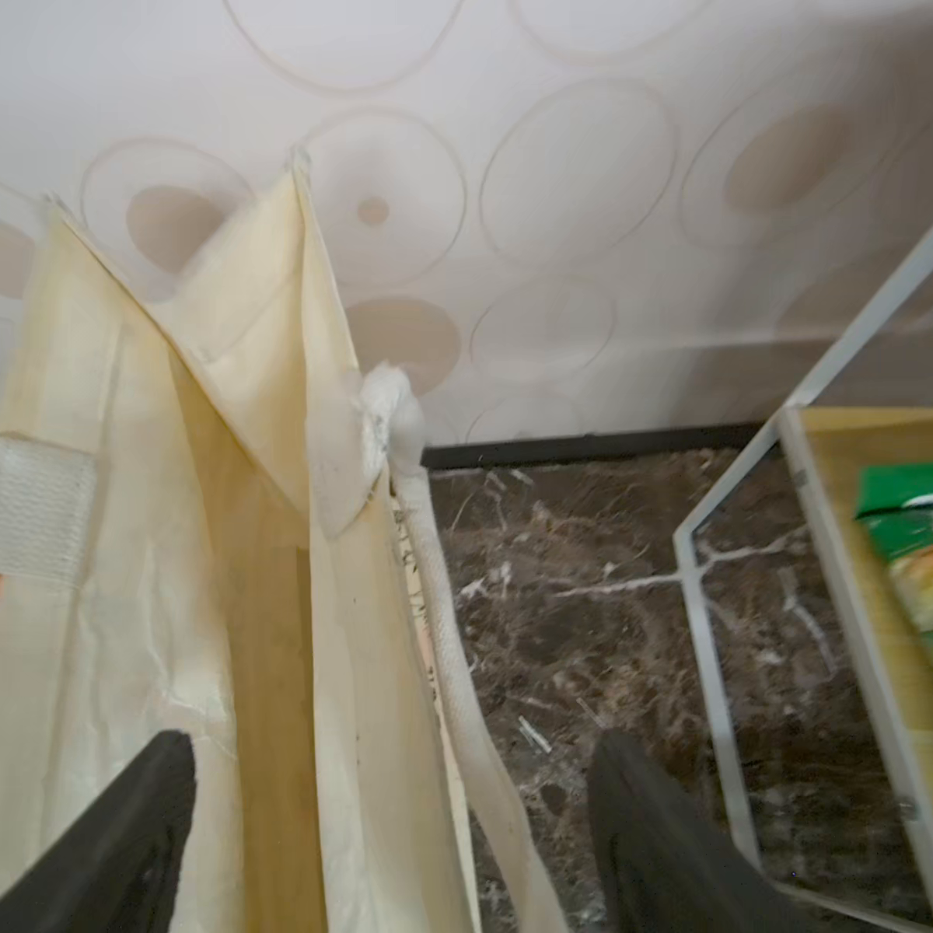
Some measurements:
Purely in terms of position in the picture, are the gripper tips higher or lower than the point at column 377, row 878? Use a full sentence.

In the picture, the gripper tips appear higher than the point at column 377, row 878.

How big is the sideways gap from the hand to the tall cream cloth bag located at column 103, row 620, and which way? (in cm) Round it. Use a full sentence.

Compared with the fingertips, the tall cream cloth bag located at column 103, row 620 sits off to the side by 9 cm to the left.

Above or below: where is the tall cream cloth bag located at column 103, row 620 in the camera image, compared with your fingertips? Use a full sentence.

The tall cream cloth bag located at column 103, row 620 appears above the fingertips in the camera image.

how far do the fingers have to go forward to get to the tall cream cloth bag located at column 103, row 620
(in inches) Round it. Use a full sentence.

Looking down the gripper's axis, the fingertips are behind the tall cream cloth bag located at column 103, row 620 by 3 in.

